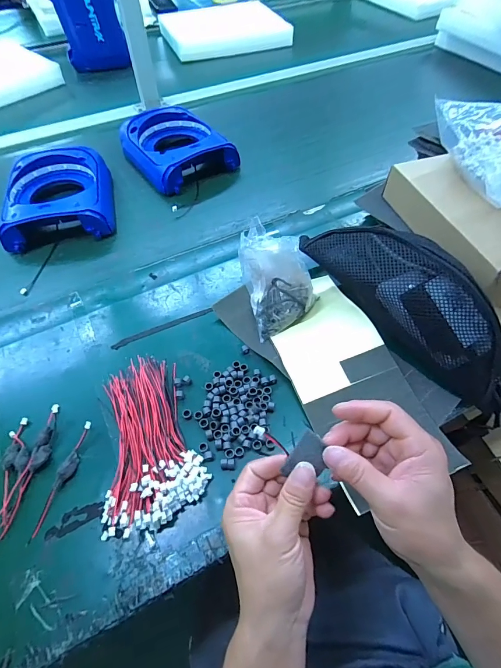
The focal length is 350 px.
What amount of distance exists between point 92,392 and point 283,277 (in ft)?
0.876

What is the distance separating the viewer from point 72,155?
24.59 inches

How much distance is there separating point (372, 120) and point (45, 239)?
70.3 centimetres

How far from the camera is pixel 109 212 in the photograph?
579 millimetres

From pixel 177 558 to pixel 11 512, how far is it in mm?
171

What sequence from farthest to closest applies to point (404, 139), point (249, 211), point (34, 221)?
point (404, 139) → point (249, 211) → point (34, 221)

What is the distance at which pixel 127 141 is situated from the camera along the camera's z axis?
2.210 ft

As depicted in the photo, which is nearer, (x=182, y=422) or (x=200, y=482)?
(x=200, y=482)

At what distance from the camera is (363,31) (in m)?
1.257

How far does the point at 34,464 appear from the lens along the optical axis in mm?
358

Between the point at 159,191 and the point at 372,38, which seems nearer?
the point at 159,191

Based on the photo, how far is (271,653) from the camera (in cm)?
23.2

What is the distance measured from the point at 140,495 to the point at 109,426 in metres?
0.096

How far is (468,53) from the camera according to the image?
89.7 cm

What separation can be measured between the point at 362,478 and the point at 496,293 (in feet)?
0.980

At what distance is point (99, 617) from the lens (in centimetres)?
29.2

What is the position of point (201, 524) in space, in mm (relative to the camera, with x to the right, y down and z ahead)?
(-46, 181, 331)

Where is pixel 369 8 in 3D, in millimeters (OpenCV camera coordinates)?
(407, -1118, 1195)

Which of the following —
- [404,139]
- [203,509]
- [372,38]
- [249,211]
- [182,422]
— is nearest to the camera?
[203,509]

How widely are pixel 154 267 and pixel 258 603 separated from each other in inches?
17.24

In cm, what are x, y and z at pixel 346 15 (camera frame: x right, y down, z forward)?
(34.6, -114.3, 124.8)

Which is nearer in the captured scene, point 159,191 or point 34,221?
point 34,221

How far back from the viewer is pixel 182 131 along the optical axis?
0.701 meters
